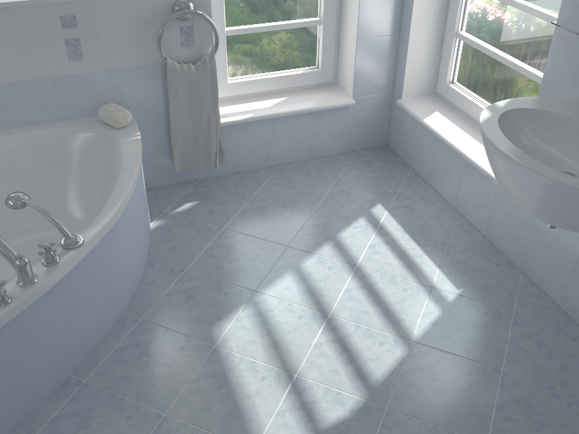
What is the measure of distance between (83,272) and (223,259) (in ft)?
2.44

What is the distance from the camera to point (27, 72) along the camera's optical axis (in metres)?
2.66

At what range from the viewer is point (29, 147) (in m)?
2.75

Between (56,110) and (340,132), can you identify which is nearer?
(56,110)

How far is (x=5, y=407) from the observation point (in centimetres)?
195

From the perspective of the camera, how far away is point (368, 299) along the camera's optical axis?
252cm

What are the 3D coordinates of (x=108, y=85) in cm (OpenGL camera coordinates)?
(-84, 61, -282)

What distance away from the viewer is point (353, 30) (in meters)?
3.16

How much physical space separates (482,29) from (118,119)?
5.78ft

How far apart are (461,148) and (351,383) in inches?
51.2

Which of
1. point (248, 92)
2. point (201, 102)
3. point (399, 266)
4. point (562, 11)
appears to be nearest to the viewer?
point (562, 11)

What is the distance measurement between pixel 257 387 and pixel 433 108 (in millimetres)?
1829

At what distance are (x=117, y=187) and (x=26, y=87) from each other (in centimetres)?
75

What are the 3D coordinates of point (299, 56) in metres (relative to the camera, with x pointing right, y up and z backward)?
(0.05, 0.88, -3.32)

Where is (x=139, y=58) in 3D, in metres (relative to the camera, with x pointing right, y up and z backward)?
(-0.69, 0.73, -2.80)

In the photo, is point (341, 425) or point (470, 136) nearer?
point (341, 425)

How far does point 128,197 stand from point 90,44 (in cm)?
81

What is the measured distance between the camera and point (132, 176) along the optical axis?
2.44 metres

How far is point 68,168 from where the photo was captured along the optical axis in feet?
9.23

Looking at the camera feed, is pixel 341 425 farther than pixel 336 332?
No

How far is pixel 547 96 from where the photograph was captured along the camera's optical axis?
2.32 meters

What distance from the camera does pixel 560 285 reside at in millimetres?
2476

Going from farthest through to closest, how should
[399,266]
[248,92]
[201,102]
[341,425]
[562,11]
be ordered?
[248,92] > [201,102] > [399,266] > [562,11] > [341,425]
